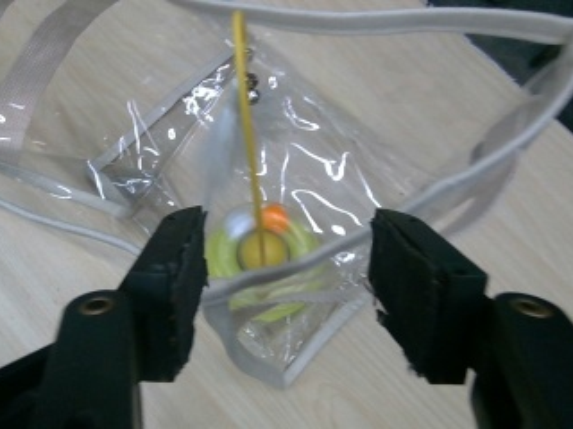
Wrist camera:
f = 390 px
measured distance point (x=552, y=320) to the yellow roll located at (x=260, y=256):
10.1 in
depth to the yellow roll located at (x=260, y=256):
12.3 in
depth of point (x=532, y=240):
14.6 in
point (x=525, y=59) camera range:
46.4 in
point (x=104, y=242) camera depth:
12.5 in
nearer item, point (x=86, y=156) vs point (x=552, y=320):
point (x=552, y=320)
